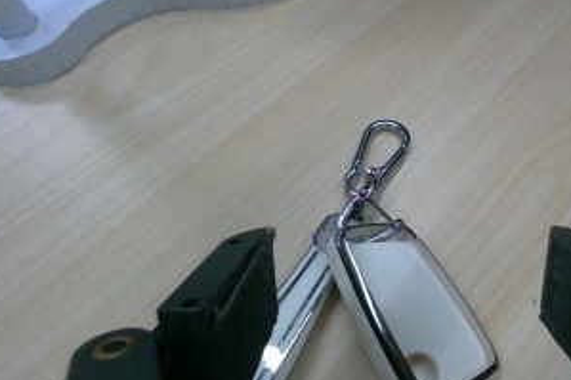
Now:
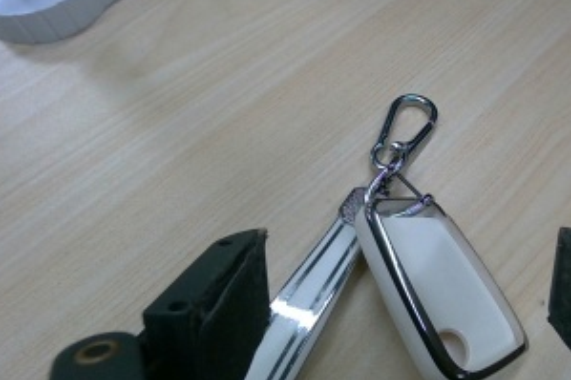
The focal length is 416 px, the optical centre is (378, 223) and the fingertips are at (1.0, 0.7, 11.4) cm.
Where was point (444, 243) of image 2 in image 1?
[415, 266]
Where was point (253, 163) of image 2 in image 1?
[231, 193]
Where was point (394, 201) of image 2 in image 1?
[365, 227]
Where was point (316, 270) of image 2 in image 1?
[289, 298]
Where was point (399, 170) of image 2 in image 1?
[371, 195]
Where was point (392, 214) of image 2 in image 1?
[366, 239]
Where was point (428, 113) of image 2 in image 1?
[401, 138]
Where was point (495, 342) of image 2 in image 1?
[466, 363]
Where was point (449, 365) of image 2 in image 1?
out of view
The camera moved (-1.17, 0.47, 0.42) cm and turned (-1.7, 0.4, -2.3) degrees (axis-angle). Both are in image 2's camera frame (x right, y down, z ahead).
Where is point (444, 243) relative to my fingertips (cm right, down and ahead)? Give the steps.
Same point in image 1: (415, 266)
Lens distortion: small
With the camera's turn undone = (415, 266) rotated by (1.7, -0.4, 2.3) degrees = (410, 255)
Shift in x = 410 - 444 = -34 px
Pixels from centre = 410 - 378 = 32 px
Depth = (focal length · move right - pixels from centre · move ahead) / shift = (416 · (-1.17) - 32 · 0.42) / (-34) = (-486.72 - 13.44) / (-34) = -500.16 / (-34) = 14.7 cm
Right of the camera = (x - centre x) · depth / focal length = (444 - 378) · 14.7 / 416 = 2.3 cm
Down from the camera = (y - centre y) · depth / focal length = (243 - 223) · 14.7 / 416 = 0.7 cm
From the fingertips = (right, down, depth) - fingertips = (2.3, 0.7, 14.7) - (1.0, 0.7, 11.4) = (1.3, 0.0, 3.3) cm
Between the fingers? no
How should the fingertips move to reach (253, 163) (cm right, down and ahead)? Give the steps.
Same point in image 1: (231, 193)
Lens distortion: small
With the camera's turn undone = (231, 193) rotated by (1.7, -0.4, 2.3) degrees = (229, 175)
Shift in x = 229 - 253 = -24 px
Pixels from centre = 229 - 378 = -149 px
Depth = (focal length · move right - pixels from centre · move ahead) / shift = (416 · (-1.17) - (-149) · 0.42) / (-24) = (-486.72 - (-62.58)) / (-24) = -424.14 / (-24) = 17.7 cm
Right of the camera = (x - centre x) · depth / focal length = (253 - 378) · 17.7 / 416 = -5.3 cm
Down from the camera = (y - centre y) · depth / focal length = (163 - 223) · 17.7 / 416 = -2.6 cm
From the fingertips = (right, down, depth) - fingertips = (-5.3, -2.6, 17.7) - (1.0, 0.7, 11.4) = (-6.3, -3.3, 6.3) cm
Between the fingers? no
